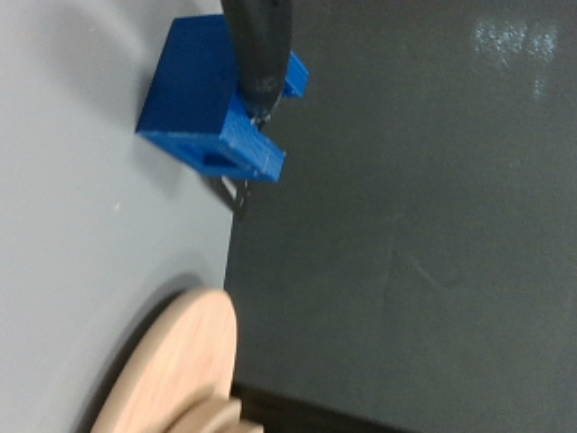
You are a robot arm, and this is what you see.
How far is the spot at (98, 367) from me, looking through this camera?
211 mm
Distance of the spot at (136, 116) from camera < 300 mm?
yes
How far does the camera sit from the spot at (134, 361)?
215 mm
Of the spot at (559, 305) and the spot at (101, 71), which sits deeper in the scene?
the spot at (559, 305)
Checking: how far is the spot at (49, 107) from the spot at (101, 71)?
26 mm
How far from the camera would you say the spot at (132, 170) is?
208 mm
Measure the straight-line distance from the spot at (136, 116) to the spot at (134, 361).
94 mm
